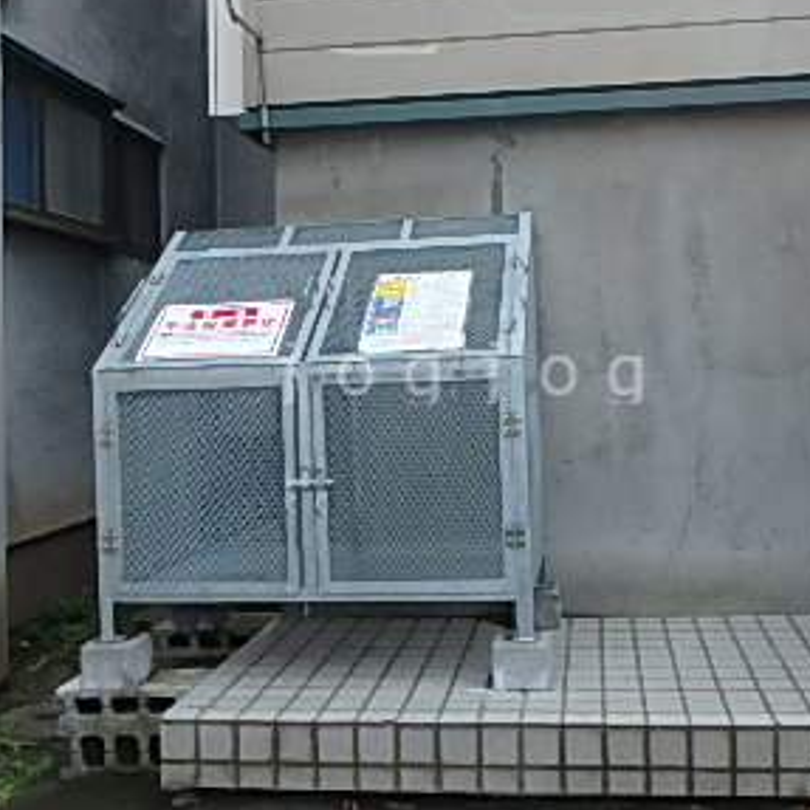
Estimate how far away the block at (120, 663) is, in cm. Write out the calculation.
Edges: (79, 663), (154, 663)
True size ~ 22.8 cm
Size in the image = 154 - 79 = 75 px
Focal length ~ 1100 px
Depth = focal length * true size / size in the image = 1100 * 22.8 / 75 = 334.4 cm
